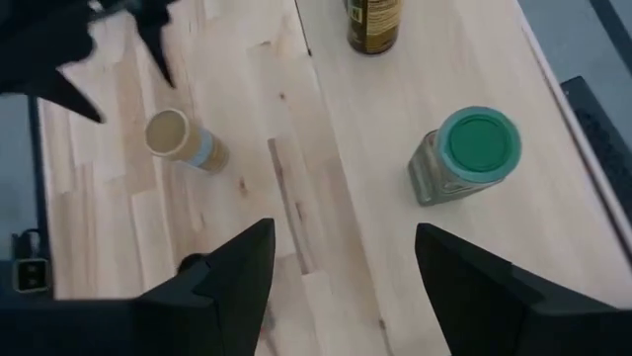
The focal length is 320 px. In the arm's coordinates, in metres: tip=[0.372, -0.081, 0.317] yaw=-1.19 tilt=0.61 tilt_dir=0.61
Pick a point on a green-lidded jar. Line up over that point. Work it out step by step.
Green-lidded jar: pixel (465, 153)
Spot straight below the gripper: (360, 249)
Offset right in the image ≈ 0.063 m
Offset up in the image ≈ 0.049 m
Image right, in the arm's axes = (cos(yaw), sin(yaw)) = (cos(-1.19), sin(-1.19)) = (0.372, -0.928)
Image up, in the arm's axes = (-sin(yaw), cos(yaw)) = (0.928, 0.372)
Move = offset right * image right + offset up * image up = 0.063 * (0.372, -0.928) + 0.049 * (0.928, 0.372) = (0.069, -0.040) m
Goal = tip + move = (0.372, -0.081) + (0.069, -0.040) = (0.441, -0.121) m
Distance to move = sqrt(0.069^2 + (-0.040)^2) = 0.080 m
Already lined up (within 0.02 m)? 0.080 >= 0.02, so no
